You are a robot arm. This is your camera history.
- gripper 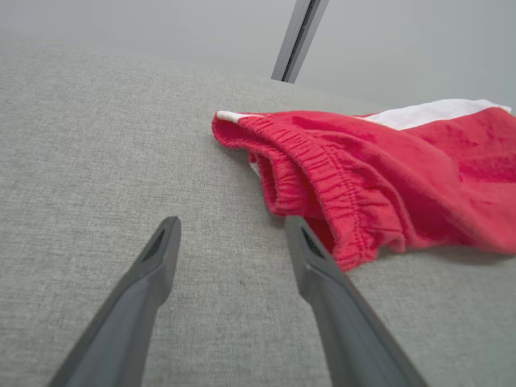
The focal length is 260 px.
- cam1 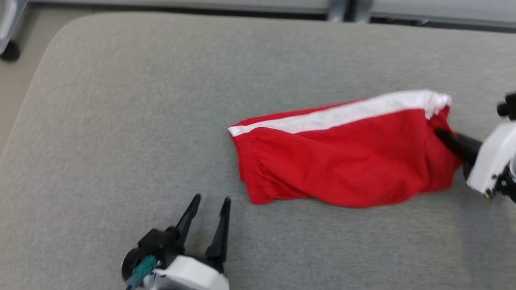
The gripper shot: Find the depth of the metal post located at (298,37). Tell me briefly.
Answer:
Estimated at 65.8 centimeters.
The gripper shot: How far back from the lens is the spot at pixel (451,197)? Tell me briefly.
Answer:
It's 16.9 centimeters away.
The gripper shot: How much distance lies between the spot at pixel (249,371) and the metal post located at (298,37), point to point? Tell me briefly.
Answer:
About 72.3 centimeters, straight-line.
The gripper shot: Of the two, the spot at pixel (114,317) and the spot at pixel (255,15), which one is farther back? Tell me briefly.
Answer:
The more distant is the spot at pixel (255,15).
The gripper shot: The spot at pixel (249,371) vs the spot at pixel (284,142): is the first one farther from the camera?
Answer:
No
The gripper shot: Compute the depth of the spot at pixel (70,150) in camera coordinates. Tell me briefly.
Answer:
Somewhere near 15.4 centimeters.
